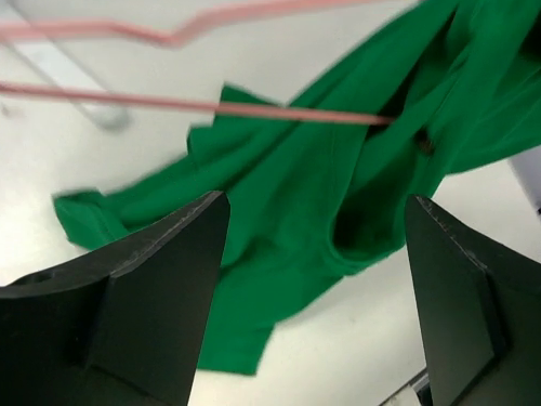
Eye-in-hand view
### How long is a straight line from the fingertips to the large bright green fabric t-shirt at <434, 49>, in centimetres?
About 11.1 cm

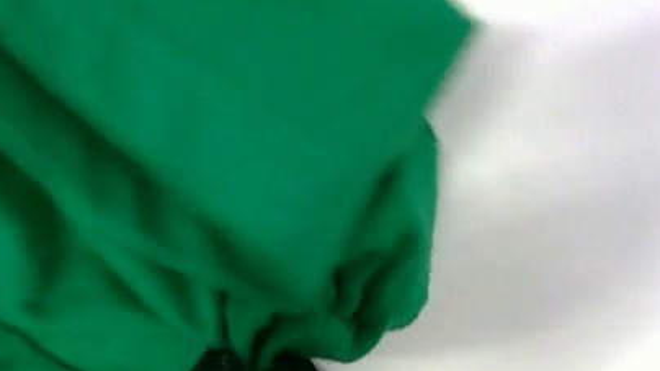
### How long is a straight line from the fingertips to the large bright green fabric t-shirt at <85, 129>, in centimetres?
About 6.1 cm

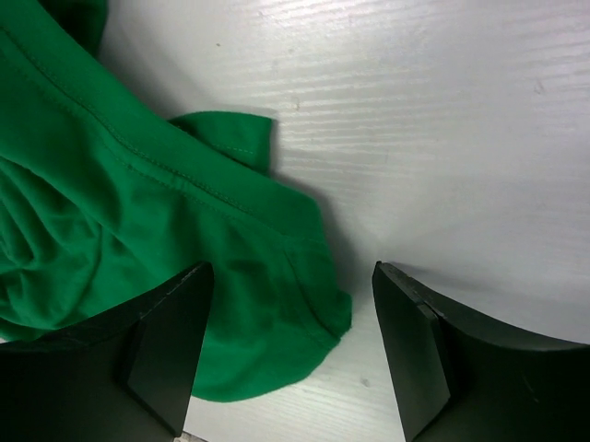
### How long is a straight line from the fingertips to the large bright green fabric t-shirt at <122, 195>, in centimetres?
About 8.0 cm

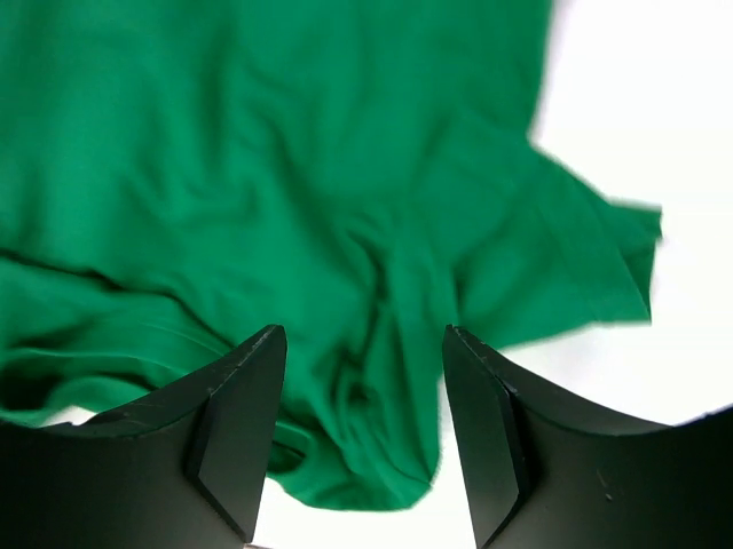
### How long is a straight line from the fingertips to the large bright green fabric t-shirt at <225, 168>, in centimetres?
About 11.5 cm

